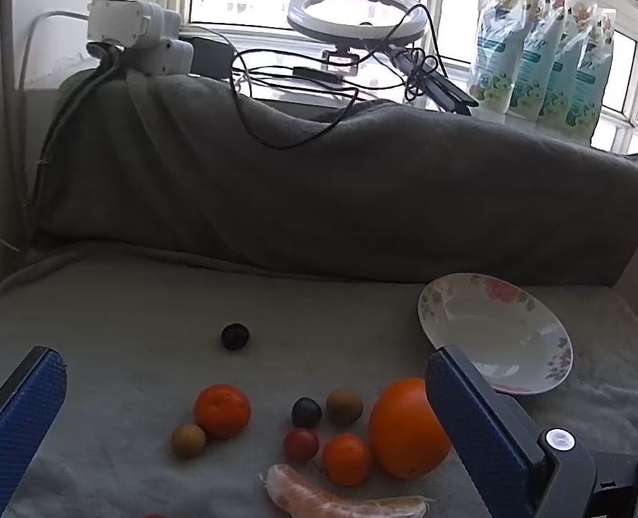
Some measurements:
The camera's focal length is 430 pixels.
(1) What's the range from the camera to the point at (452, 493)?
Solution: ~0.275 meters
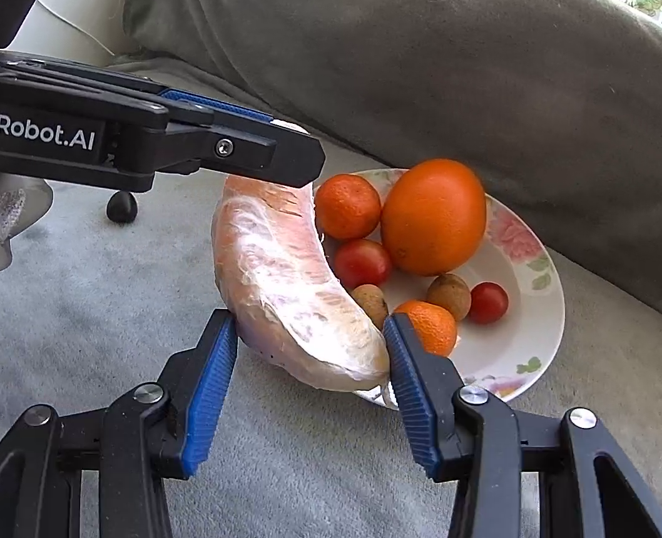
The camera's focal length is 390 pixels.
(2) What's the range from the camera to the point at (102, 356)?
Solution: ~0.187 meters
